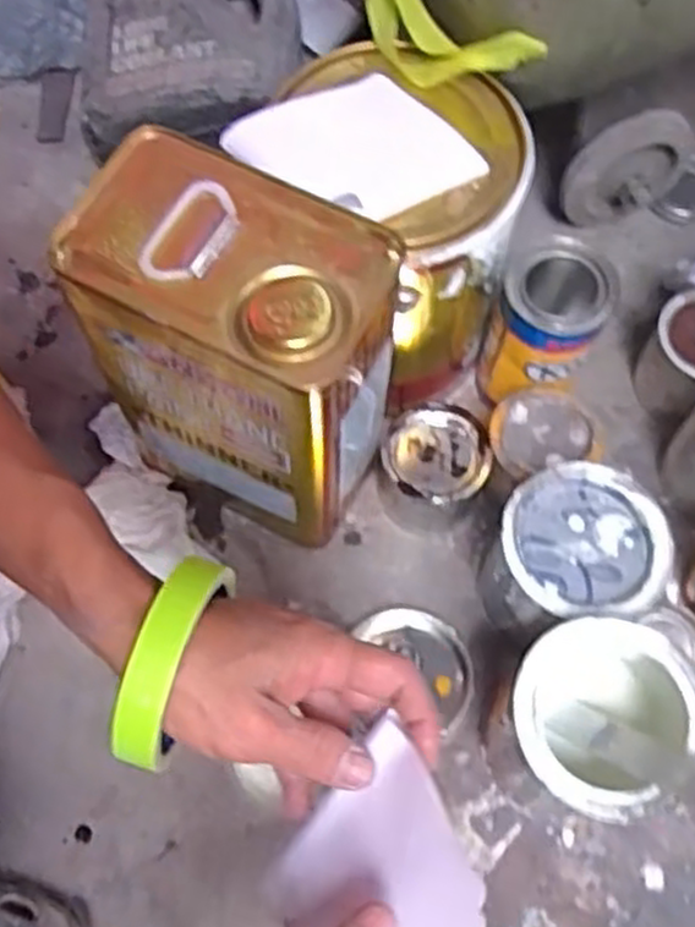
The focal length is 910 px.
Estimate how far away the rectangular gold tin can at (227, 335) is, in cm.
56.8
